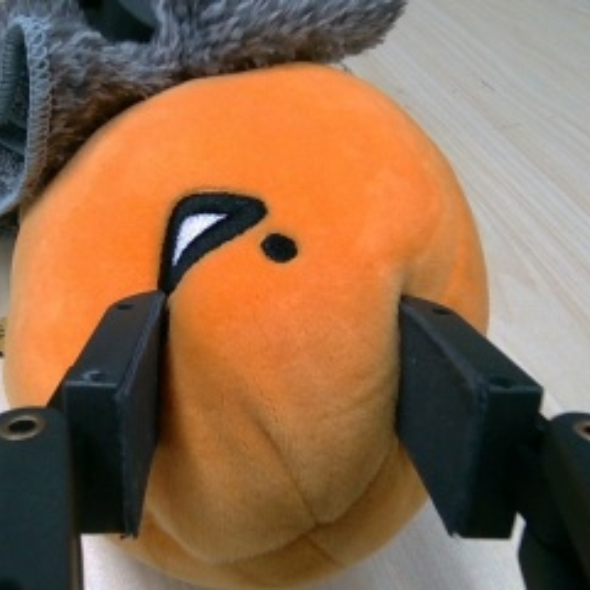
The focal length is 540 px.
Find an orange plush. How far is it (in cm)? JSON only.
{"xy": [256, 197], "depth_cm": 10.8}
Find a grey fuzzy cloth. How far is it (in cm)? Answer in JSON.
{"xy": [25, 79], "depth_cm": 13.9}
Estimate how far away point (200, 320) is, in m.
0.09
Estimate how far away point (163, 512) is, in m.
0.09
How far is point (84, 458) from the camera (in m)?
0.07
